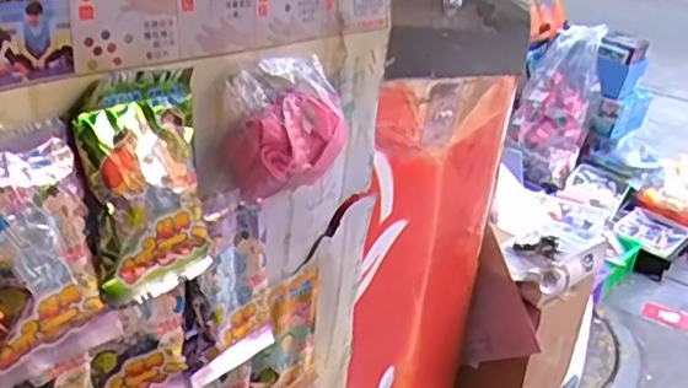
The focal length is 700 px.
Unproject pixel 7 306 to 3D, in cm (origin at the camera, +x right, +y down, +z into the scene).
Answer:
(-14.4, 4.8, 29.8)

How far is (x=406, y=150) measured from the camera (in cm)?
56.6

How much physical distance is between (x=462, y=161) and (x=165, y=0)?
39.0cm

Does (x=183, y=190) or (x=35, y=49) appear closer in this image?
(x=35, y=49)

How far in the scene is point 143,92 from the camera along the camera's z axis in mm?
340

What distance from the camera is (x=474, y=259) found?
782 mm

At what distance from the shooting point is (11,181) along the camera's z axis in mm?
295

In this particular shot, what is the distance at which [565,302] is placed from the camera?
2.744ft

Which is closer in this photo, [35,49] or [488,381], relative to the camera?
[35,49]

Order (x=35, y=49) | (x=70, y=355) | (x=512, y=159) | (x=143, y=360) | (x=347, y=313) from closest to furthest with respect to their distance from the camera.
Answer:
(x=35, y=49) → (x=70, y=355) → (x=143, y=360) → (x=347, y=313) → (x=512, y=159)

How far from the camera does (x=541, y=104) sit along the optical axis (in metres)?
2.149

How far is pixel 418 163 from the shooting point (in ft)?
1.929

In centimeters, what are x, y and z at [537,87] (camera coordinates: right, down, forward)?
(60.0, -32.9, 215.7)

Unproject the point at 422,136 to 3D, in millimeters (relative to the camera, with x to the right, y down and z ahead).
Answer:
(65, -48, 580)

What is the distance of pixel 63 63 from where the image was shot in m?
0.307

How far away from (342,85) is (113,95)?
178 millimetres

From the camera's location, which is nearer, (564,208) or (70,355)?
(70,355)

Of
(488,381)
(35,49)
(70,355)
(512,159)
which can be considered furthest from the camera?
(512,159)

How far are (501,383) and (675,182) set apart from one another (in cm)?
160.0

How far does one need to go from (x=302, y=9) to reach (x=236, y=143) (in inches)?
3.74

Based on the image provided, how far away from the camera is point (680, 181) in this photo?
2177mm

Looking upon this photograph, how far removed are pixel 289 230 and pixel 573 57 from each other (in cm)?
191.6

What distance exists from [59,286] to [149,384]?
106mm
